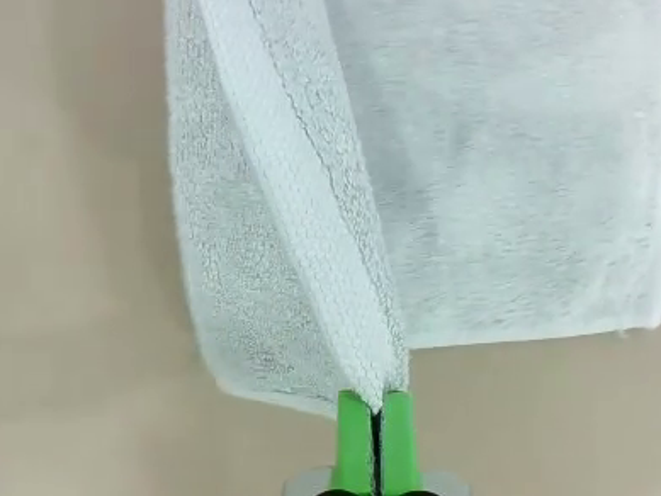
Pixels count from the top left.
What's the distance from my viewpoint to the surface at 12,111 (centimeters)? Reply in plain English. Close to 20.4 centimeters.
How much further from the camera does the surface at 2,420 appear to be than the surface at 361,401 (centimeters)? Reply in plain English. About 10.4 centimeters.
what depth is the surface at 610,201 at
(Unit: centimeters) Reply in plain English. I'd say 24.5 centimeters.
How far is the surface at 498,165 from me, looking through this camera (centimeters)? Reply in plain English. Roughly 23.4 centimeters.
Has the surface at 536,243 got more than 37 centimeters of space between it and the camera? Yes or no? no
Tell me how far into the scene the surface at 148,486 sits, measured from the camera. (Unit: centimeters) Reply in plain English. I'd estimate 26.5 centimeters.
